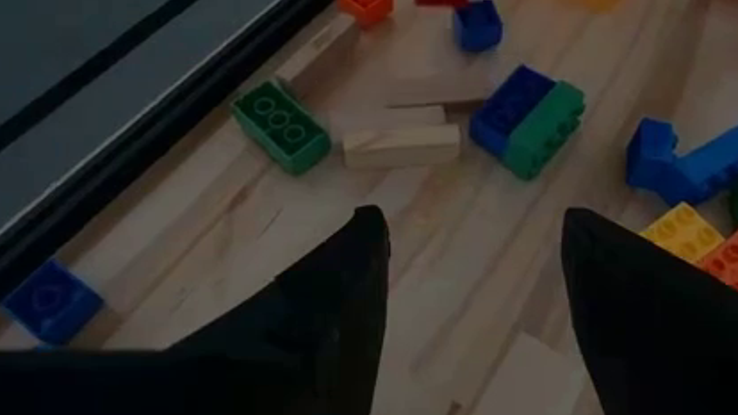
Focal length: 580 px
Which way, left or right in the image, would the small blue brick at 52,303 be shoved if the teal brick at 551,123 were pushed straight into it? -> left
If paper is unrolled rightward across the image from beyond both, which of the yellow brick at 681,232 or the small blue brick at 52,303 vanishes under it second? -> the yellow brick
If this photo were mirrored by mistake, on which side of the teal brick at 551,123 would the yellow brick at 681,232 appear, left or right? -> left
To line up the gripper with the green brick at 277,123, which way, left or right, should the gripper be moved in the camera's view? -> left
